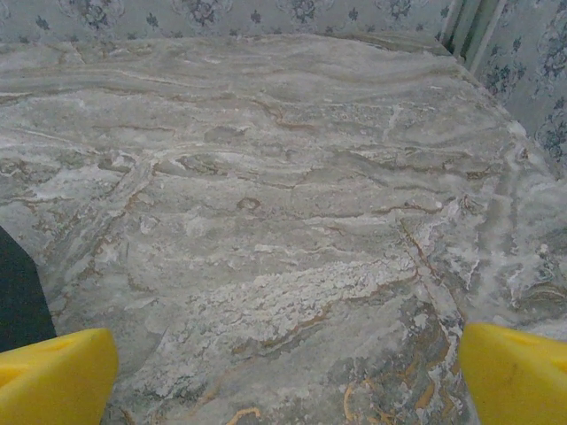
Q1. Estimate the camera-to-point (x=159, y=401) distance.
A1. Point (x=159, y=401) sits 146 mm from the camera.

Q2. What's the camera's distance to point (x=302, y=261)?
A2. Point (x=302, y=261) has a depth from the camera of 194 mm.

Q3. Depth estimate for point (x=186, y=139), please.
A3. Point (x=186, y=139) sits 266 mm from the camera.

